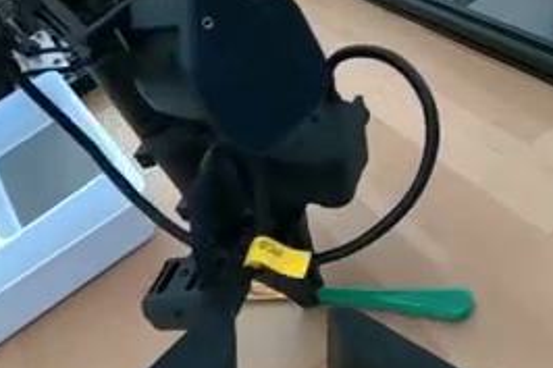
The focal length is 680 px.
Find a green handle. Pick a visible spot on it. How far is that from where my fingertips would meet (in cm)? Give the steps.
Where the fingertips would meet: at (283, 346), depth ≈ 10.9 cm
Green handle: at (443, 304), depth ≈ 38.8 cm
Forward = object depth − fingertip depth = 38.8 − 10.9 = 27.9 cm
Right of the fingertips ≈ 11.9 cm
Down from the fingertips ≈ 2.4 cm
Total distance = √(forward² + right² + down²) = √(27.9² + 11.9² + 2.4²) = 30.4 cm
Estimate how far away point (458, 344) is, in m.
0.37
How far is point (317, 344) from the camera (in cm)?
41.2
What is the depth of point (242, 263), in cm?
34.1
